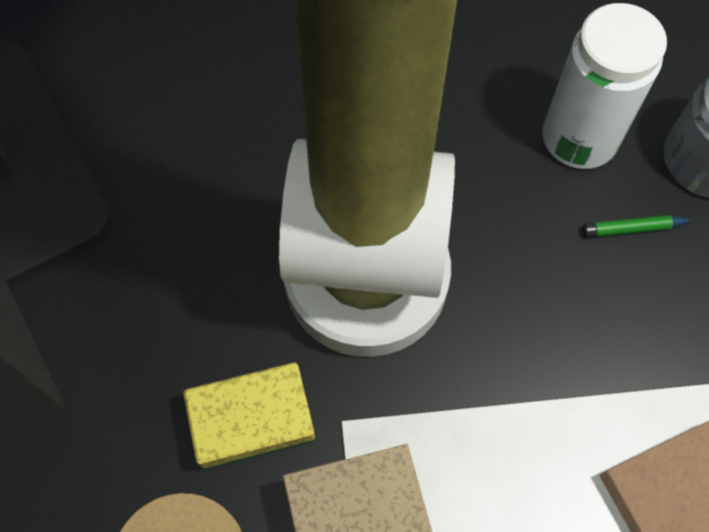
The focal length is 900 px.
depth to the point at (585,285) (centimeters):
71.3
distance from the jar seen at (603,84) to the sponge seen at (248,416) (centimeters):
34.9
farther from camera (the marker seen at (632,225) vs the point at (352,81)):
marker seen at (632,225)
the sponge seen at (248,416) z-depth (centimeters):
64.5
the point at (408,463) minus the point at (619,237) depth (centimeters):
-10.7
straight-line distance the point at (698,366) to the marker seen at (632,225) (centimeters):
12.2
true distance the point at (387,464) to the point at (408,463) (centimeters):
1.4
